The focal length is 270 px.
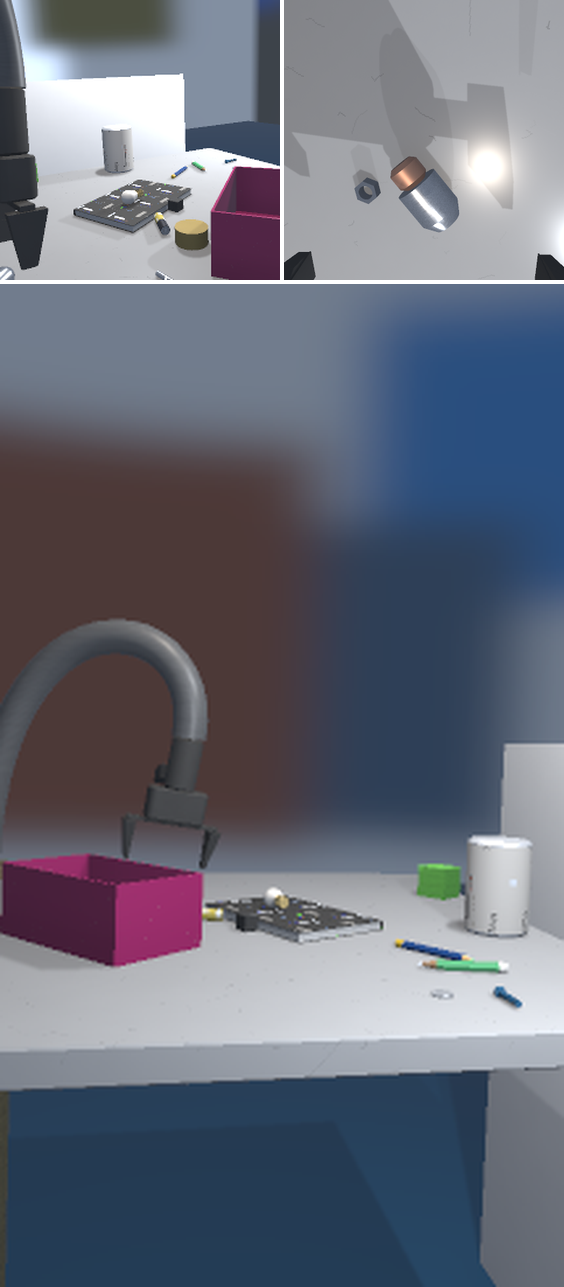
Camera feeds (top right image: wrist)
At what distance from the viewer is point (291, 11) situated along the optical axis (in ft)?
0.504

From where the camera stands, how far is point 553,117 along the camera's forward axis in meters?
0.135

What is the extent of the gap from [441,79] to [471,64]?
18 mm

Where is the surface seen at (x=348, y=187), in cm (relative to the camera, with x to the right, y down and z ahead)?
(-4.8, 3.0, 17.2)

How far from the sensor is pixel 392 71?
0.149m

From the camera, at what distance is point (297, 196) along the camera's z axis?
18.3cm

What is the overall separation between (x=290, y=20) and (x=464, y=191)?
13.8 cm

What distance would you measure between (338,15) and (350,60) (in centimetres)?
2.4

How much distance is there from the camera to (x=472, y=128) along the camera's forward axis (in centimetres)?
14.6

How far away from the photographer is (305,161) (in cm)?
17.5

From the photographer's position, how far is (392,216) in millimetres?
170

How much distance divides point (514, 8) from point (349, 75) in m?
0.094

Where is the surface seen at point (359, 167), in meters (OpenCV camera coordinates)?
(-0.039, 0.017, 0.167)

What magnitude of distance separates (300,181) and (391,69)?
0.096 metres

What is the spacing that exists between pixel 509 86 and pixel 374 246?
0.131 m

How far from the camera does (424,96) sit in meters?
0.148

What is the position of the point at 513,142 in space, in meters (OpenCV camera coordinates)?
(0.048, 0.002, 0.143)

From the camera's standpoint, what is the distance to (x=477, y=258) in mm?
164
